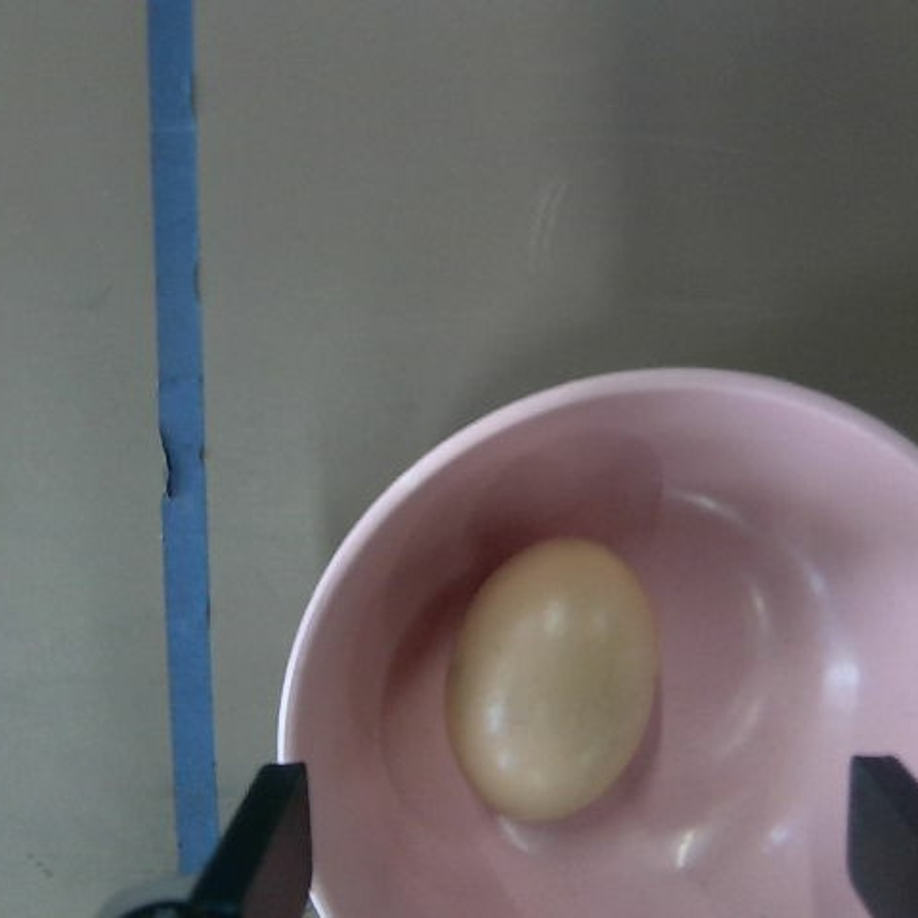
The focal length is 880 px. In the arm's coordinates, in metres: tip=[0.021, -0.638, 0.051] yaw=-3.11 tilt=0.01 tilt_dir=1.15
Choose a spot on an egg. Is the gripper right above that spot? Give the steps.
Egg: at (555, 660)
Spot straight below the gripper: (565, 746)
Error right in the picture ≈ -0.001 m
Error up in the picture ≈ 0.016 m
Picture right, in the arm's axes = (cos(yaw), sin(yaw)) = (cos(-3.11), sin(-3.11)) = (-1.000, -0.032)
Picture up, in the arm's axes = (-sin(yaw), cos(yaw)) = (0.032, -1.000)
Move = error right × picture right + error up × picture up = -0.001 × (-1.000, -0.032) + 0.016 × (0.032, -1.000) = (0.002, -0.016) m
Goal = tip + move = (0.021, -0.638) + (0.002, -0.016) = (0.023, -0.654) m
Length of the move = √(0.002² + (-0.016)²) = 0.016 m
Lined up (within 0.02 m)? 0.016 < 0.02, so yes
